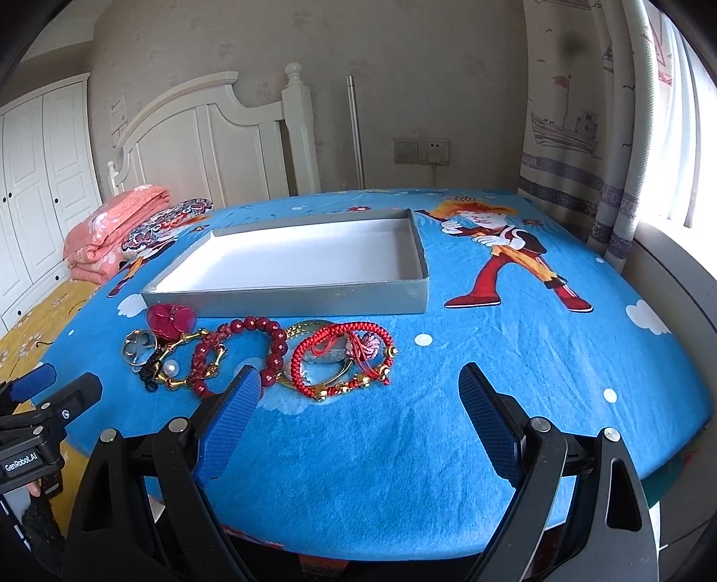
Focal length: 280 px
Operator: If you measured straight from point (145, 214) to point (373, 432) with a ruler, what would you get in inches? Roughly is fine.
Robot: About 53 inches
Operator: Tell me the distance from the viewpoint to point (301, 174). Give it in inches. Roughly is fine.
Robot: About 33 inches
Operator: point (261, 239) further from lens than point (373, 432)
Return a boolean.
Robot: True
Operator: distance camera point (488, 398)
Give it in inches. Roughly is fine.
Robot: About 3 inches
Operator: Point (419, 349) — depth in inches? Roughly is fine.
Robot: About 7 inches
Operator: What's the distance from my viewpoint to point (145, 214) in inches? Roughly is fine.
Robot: About 37 inches
